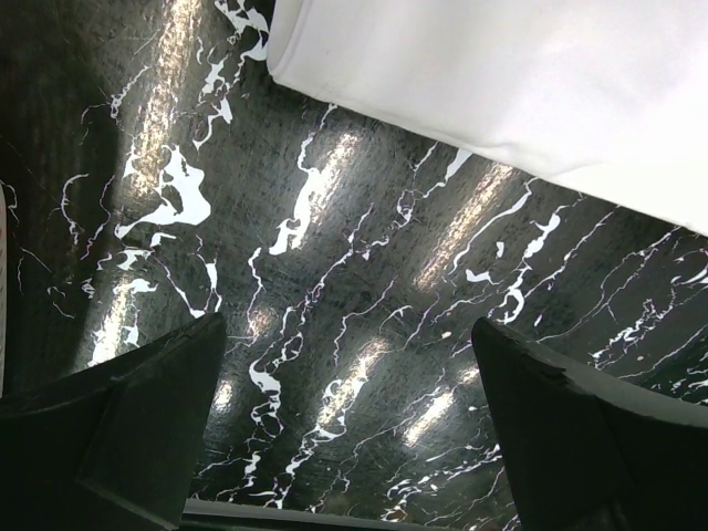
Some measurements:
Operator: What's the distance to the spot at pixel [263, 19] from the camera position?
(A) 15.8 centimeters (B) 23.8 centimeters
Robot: A
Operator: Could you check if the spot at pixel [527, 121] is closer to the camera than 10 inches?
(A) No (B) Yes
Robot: B
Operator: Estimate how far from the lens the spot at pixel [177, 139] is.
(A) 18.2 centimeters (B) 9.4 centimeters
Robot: A
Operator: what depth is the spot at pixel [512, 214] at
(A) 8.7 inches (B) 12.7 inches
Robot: A
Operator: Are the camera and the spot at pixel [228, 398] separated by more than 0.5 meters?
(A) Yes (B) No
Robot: B
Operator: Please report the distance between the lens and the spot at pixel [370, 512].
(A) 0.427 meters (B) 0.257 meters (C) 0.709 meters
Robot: A
